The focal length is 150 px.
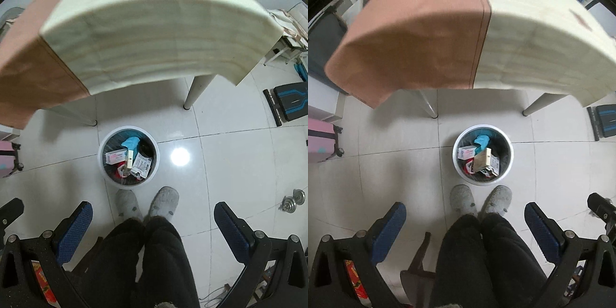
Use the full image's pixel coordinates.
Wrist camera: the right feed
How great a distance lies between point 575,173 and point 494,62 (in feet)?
3.47

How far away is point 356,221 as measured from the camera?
820mm

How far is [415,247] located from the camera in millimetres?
822

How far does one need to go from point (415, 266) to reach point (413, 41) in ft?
2.55

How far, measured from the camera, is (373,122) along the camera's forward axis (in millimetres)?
852

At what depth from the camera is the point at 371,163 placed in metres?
0.84

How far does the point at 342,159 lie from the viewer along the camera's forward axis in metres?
0.84

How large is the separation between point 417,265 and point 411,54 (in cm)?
76.4

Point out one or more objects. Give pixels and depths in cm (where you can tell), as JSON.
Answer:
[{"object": "cream cloth", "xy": [546, 47]}, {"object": "pink suitcase", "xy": [309, 140]}, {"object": "beige box", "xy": [483, 160], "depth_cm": 57.2}, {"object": "pink cloth", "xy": [406, 50], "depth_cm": 20.9}, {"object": "white round trash bin", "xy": [507, 166], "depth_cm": 57.7}]

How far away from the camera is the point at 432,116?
80.6 centimetres

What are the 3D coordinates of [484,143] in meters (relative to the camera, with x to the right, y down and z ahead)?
(0.098, -0.048, 0.641)

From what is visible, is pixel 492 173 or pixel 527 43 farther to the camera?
pixel 492 173

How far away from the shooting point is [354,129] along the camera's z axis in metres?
0.85

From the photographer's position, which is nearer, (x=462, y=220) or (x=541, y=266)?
(x=462, y=220)

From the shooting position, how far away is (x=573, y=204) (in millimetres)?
856

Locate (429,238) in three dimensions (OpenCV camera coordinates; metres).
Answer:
(-0.206, 0.525, 0.784)

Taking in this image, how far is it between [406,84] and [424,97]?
217mm

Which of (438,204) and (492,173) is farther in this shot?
(438,204)
